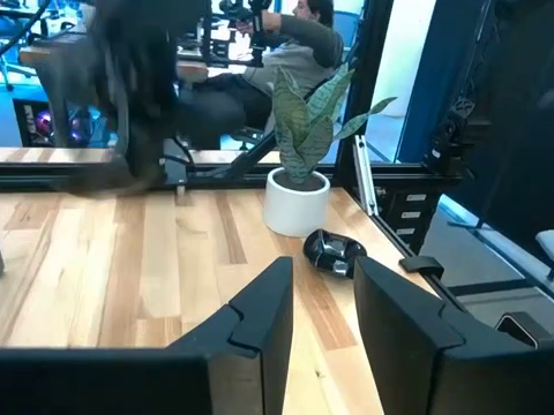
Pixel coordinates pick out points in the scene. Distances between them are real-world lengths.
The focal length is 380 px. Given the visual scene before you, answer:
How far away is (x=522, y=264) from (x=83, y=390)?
2.50 m

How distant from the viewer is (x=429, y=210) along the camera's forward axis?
80.5 cm

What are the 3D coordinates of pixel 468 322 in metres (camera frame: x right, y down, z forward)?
(0.034, 0.021, 0.065)

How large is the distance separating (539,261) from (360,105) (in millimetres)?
2045

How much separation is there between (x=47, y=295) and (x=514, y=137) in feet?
7.59

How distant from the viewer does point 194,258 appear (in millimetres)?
488

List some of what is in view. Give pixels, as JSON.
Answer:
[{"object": "seated person", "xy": [307, 36]}]

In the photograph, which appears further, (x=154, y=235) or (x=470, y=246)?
(x=470, y=246)

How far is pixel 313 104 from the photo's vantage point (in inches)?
19.88

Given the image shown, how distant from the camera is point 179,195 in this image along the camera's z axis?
631 millimetres

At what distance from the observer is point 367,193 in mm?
671

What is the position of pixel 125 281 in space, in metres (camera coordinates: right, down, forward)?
(-0.175, 0.086, 0.438)

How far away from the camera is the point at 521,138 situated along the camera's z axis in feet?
6.56

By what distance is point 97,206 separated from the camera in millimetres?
575

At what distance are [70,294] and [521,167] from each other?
90.07 inches

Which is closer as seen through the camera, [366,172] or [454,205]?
[366,172]

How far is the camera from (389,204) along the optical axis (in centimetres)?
77.1

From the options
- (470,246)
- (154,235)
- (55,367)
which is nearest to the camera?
(55,367)
